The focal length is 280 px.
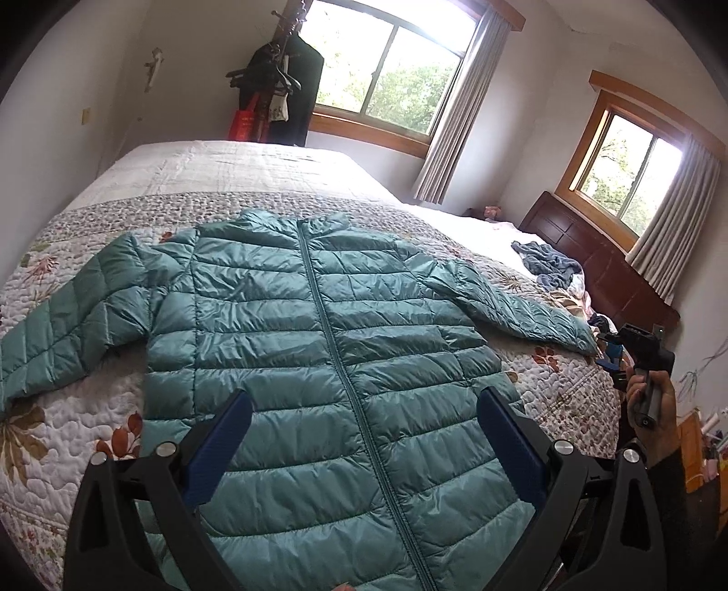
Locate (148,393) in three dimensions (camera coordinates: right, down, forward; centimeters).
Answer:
(-19.7, 7.6, 19.1)

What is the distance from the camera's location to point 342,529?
0.163 meters

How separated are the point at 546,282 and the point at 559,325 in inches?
56.01

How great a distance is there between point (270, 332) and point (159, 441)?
163 millimetres

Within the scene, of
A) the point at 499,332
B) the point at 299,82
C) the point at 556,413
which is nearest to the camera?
the point at 556,413

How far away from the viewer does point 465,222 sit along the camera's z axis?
6.619 feet

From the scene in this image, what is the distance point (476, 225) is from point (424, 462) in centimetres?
218.0

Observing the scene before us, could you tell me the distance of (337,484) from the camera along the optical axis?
0.634ft

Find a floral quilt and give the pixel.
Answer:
(68, 423)

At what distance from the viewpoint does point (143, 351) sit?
0.228 m

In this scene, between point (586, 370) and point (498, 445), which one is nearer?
point (498, 445)

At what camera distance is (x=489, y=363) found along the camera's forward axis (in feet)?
1.121

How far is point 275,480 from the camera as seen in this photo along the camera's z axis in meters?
0.181

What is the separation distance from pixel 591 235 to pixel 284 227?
2.564 meters

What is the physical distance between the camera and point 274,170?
0.741m

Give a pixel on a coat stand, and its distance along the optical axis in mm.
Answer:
(282, 86), 1151 mm

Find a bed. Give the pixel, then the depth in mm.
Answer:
(237,167), 689 mm

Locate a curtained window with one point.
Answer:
[387,77]

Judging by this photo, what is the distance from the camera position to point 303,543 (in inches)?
5.80

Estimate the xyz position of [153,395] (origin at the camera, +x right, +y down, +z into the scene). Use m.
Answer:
(-0.189, 0.077, 0.190)

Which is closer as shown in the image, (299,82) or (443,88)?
(299,82)

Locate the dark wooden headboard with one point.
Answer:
(605, 272)
